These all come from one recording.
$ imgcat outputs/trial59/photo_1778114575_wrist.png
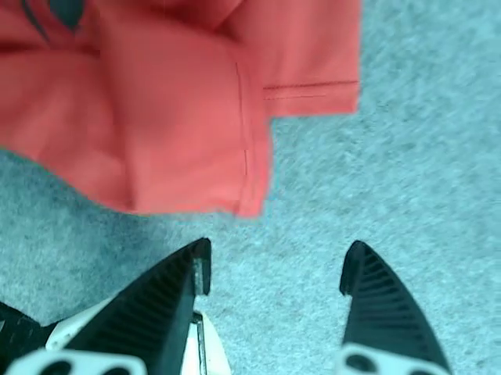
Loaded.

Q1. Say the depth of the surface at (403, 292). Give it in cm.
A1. 9.6 cm.

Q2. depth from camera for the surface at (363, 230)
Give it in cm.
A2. 24.4 cm.

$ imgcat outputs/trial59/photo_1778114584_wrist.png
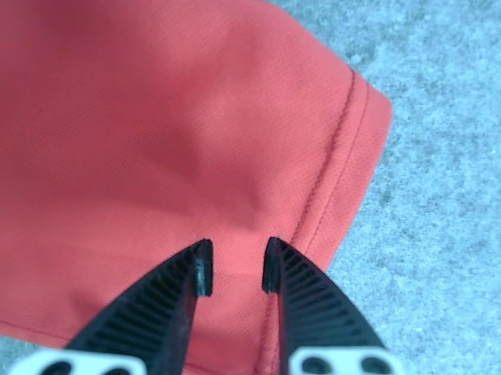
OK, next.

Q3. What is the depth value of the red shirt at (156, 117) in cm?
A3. 14.4 cm.

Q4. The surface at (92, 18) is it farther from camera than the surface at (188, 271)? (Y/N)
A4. Y.

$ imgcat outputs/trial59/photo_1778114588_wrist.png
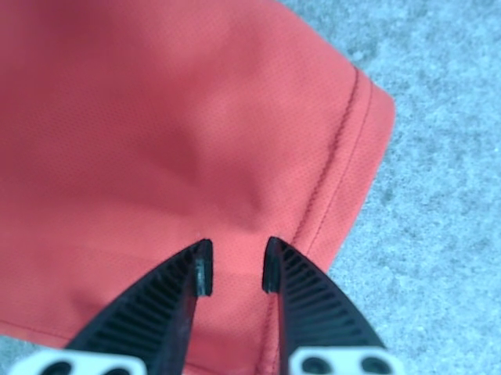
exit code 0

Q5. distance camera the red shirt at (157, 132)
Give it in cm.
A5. 14.3 cm.

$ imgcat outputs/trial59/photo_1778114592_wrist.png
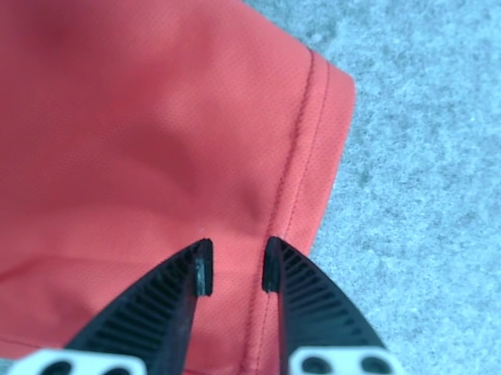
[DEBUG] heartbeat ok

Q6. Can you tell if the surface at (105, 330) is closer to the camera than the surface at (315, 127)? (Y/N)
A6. Y.

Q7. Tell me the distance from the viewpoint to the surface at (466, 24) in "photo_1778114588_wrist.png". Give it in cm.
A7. 14.7 cm.

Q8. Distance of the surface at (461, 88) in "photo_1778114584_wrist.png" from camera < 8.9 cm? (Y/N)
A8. N.

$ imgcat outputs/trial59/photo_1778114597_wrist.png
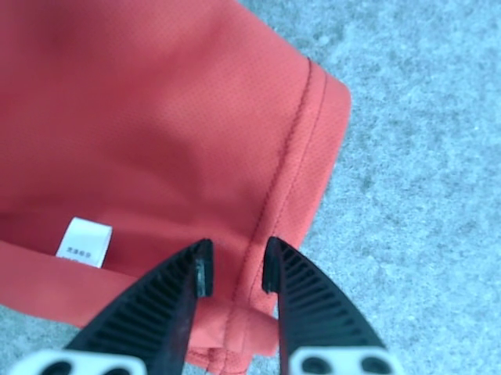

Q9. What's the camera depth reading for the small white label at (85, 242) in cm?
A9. 13.3 cm.

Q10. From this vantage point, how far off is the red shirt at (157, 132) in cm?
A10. 12.9 cm.

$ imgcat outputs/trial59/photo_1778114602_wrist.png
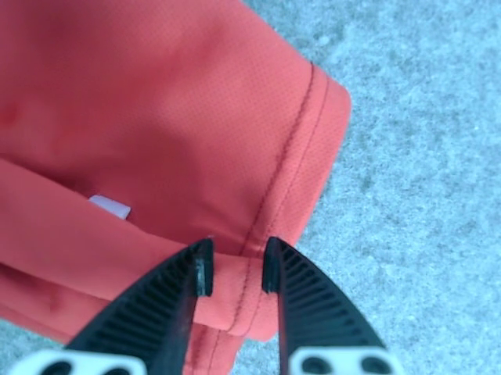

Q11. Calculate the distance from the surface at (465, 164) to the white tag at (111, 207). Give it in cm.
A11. 14.8 cm.

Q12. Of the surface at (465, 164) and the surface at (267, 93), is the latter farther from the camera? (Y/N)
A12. N.

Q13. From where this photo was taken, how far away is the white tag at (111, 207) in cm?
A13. 14.1 cm.

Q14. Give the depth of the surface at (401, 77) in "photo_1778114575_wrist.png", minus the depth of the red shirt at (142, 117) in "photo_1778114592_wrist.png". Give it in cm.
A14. 7.8 cm.

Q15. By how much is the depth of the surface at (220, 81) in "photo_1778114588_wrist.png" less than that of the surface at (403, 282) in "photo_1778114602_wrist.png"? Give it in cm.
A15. 2.1 cm.

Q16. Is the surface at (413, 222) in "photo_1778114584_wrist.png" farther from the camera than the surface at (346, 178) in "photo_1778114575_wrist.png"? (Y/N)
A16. N.

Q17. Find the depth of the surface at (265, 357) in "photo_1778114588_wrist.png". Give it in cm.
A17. 15.1 cm.

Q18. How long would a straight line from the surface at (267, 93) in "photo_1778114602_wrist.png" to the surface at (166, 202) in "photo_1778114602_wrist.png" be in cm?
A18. 5.7 cm.

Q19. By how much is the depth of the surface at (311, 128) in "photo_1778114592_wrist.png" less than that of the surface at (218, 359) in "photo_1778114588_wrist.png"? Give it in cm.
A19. 2.3 cm.

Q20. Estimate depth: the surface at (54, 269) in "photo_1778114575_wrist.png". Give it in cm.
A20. 23.4 cm.

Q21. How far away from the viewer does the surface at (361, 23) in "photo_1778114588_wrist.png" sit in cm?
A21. 14.6 cm.

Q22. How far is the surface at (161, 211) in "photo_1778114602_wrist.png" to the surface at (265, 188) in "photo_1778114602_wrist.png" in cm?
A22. 4.2 cm.

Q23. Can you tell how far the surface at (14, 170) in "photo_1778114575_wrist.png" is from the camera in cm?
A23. 21.2 cm.

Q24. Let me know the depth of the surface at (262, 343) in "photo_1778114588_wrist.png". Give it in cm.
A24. 15.3 cm.

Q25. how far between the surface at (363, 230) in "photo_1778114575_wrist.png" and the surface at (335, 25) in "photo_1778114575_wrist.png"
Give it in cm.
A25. 13.3 cm.

